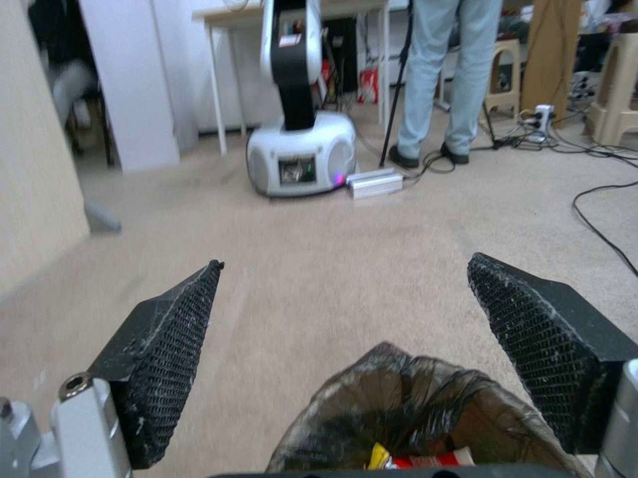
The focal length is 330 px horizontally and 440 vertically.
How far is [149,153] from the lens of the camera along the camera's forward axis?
213.9cm

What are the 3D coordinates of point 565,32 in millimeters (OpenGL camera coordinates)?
(1462, 916, -1914)

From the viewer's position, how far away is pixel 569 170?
55.31 inches

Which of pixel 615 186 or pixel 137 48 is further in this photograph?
pixel 137 48

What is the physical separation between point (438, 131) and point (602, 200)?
98.1cm

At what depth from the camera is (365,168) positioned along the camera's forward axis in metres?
1.708

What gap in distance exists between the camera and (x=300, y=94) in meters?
1.440

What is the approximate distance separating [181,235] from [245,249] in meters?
0.335

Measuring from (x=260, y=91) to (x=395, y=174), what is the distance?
1465 mm

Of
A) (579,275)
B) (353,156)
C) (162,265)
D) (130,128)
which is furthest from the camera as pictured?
(130,128)

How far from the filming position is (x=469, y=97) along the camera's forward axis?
60.11 inches

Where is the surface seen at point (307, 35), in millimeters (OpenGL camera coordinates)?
(-50, 636, -1350)

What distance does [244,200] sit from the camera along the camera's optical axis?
4.930 ft

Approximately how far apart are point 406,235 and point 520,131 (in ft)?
4.106

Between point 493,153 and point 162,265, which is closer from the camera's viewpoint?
point 162,265

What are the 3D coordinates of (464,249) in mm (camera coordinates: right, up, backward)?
(455, -26, -1015)

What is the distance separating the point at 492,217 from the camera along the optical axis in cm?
115.3

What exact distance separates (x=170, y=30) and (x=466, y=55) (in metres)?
1.865

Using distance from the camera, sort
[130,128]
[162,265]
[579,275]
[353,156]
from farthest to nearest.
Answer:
[130,128] > [353,156] > [162,265] > [579,275]

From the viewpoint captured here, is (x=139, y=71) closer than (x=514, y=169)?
No

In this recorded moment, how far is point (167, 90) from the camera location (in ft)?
6.736

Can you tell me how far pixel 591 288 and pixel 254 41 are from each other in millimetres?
2287

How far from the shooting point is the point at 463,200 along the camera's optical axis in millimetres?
1278
